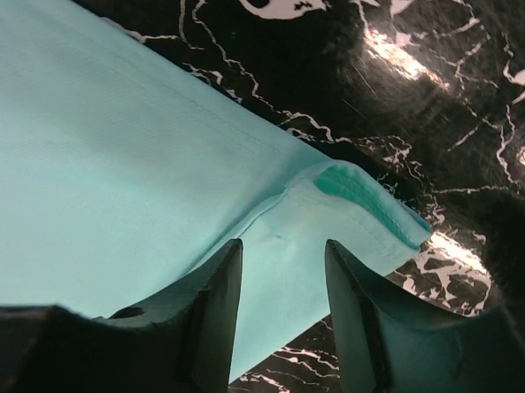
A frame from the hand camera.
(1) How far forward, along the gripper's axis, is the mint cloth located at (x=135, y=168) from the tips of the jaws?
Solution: roughly 4.5 centimetres
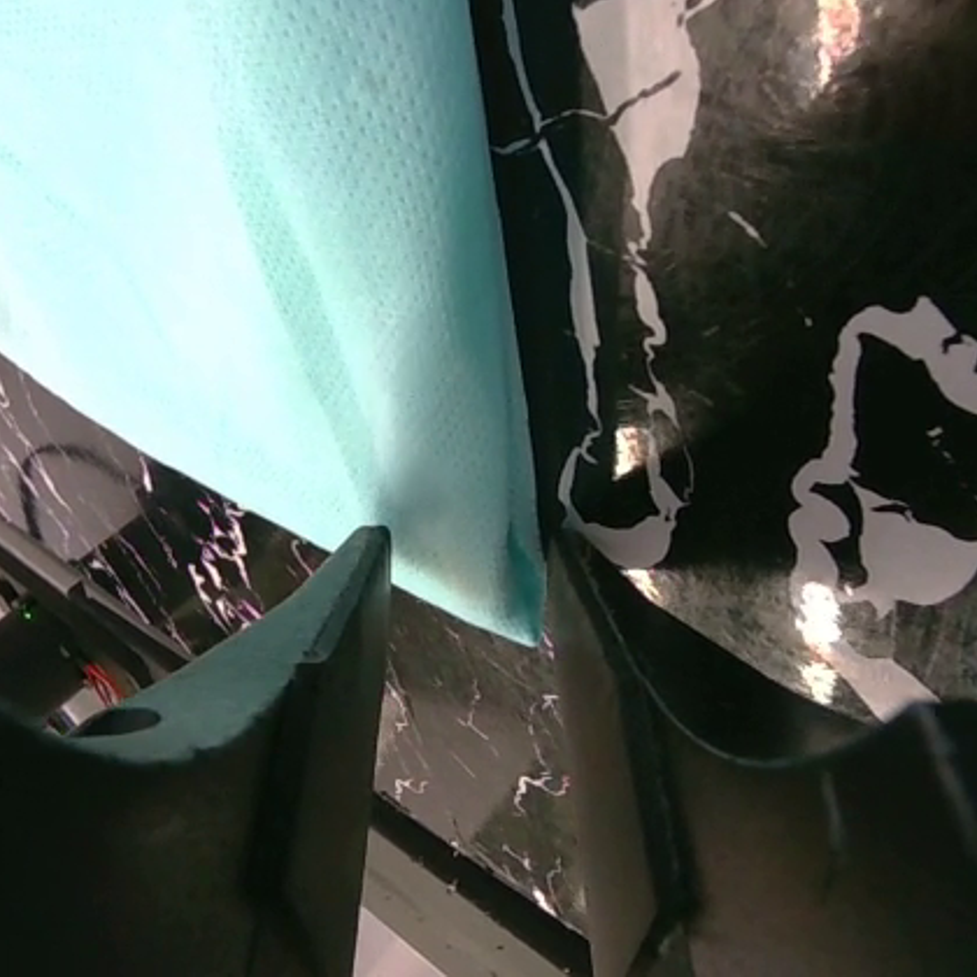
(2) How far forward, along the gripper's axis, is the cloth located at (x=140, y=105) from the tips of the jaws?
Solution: roughly 2.7 centimetres
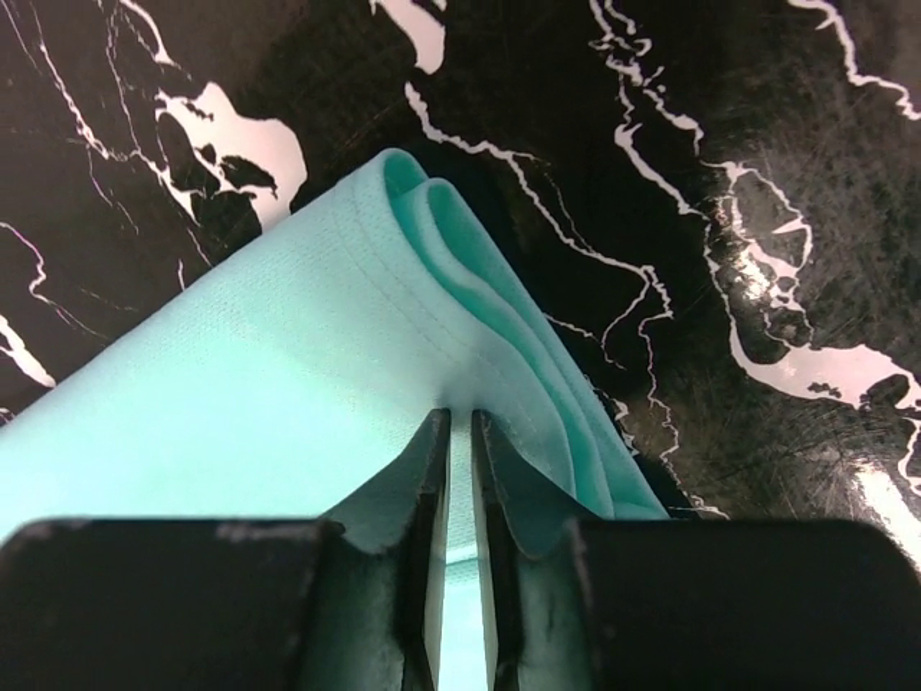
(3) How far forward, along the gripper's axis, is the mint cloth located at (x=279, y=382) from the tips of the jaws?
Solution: roughly 1.4 centimetres
